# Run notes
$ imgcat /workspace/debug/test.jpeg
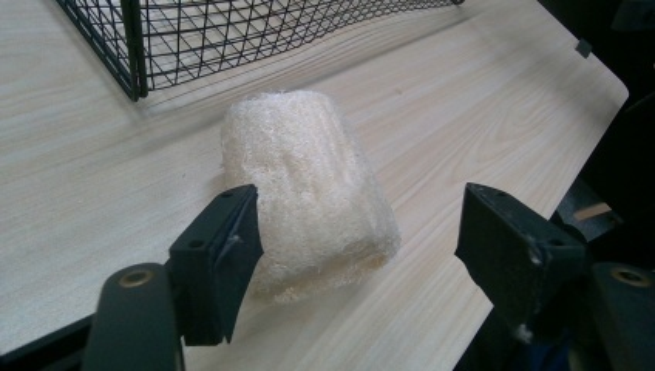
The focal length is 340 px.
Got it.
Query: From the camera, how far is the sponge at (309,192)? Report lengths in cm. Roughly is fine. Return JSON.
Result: {"estimate_cm": 12}
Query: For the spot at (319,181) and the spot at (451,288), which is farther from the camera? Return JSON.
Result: {"estimate": "spot at (451,288)"}
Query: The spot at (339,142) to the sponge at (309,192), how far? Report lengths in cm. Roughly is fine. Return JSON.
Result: {"estimate_cm": 3}
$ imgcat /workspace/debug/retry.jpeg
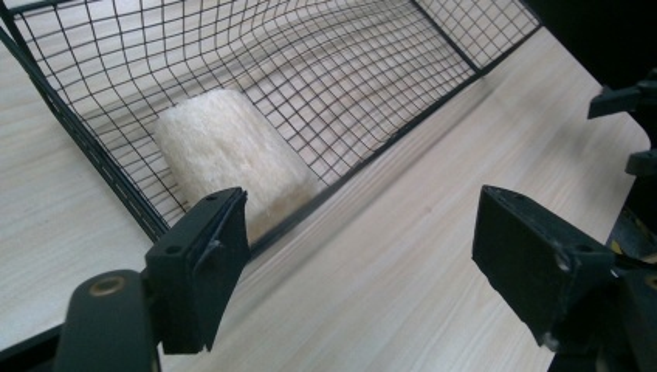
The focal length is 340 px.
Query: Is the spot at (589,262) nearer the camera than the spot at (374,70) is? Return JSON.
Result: {"estimate": true}
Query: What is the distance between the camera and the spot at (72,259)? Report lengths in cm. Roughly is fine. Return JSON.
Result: {"estimate_cm": 18}
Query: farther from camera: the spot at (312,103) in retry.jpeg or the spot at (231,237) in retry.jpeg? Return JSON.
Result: {"estimate": "spot at (312,103) in retry.jpeg"}
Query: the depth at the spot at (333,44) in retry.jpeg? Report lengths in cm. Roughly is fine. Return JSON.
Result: {"estimate_cm": 31}
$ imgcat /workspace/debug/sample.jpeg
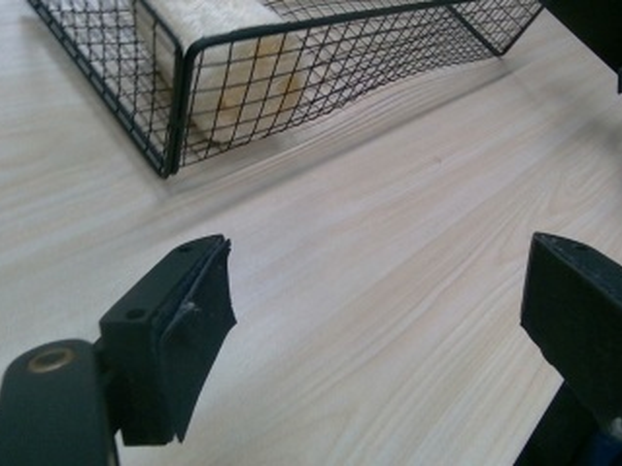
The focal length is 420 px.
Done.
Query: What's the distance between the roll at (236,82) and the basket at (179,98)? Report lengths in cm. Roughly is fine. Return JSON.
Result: {"estimate_cm": 4}
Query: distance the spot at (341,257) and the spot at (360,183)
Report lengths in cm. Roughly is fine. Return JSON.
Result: {"estimate_cm": 5}
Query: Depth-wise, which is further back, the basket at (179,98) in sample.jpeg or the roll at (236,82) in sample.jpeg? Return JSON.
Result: {"estimate": "roll"}
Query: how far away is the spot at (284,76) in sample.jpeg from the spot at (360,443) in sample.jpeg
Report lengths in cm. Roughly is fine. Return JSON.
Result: {"estimate_cm": 17}
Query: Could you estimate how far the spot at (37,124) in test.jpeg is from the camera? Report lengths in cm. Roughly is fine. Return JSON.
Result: {"estimate_cm": 15}
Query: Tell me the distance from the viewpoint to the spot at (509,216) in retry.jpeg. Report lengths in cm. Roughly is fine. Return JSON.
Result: {"estimate_cm": 8}
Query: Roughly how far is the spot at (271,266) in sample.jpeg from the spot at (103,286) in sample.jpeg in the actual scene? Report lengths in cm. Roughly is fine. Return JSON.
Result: {"estimate_cm": 7}
